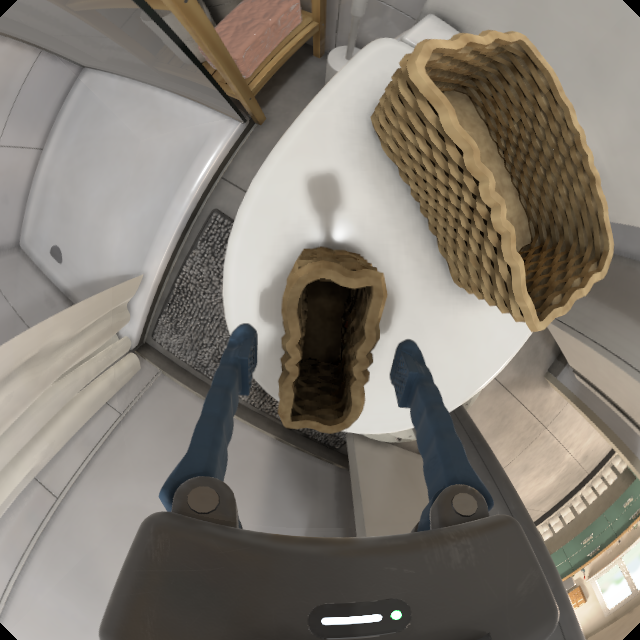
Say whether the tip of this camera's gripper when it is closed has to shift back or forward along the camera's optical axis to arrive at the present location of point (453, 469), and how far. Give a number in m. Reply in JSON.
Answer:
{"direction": "back", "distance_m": 0.099}

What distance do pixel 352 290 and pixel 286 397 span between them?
0.104 meters

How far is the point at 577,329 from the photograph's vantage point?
410 mm

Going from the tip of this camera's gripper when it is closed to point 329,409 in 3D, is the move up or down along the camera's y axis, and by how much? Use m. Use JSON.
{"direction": "down", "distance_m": 0.045}

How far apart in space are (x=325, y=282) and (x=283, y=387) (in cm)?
11.0

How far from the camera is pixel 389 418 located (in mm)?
301

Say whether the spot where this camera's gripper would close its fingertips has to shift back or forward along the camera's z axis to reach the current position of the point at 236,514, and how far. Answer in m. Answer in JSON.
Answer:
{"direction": "back", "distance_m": 0.120}

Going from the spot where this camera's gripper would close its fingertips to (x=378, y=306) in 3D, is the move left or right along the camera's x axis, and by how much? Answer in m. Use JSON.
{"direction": "right", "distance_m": 0.029}

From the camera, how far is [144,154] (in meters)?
0.518

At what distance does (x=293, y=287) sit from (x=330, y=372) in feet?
0.422

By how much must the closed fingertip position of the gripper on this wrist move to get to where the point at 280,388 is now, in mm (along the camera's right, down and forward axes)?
(-31, 23, -3)

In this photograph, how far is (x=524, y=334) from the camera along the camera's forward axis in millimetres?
263

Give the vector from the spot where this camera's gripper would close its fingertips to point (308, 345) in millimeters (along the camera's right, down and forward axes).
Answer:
(-16, 2, 87)

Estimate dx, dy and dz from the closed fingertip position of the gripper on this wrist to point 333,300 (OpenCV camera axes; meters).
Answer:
(0.008, -0.041, 0.070)

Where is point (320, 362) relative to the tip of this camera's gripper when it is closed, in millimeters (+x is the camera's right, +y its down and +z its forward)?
(-4, 20, 90)

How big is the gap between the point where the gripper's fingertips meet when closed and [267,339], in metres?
0.105

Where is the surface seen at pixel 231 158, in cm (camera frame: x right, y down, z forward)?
(-23.5, -42.8, 58.7)

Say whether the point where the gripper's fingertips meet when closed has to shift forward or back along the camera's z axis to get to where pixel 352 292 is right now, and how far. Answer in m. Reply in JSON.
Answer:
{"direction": "forward", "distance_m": 0.046}

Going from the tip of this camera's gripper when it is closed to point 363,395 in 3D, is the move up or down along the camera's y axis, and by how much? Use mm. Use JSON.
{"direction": "down", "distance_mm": 28}

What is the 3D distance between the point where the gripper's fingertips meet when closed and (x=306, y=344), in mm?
88
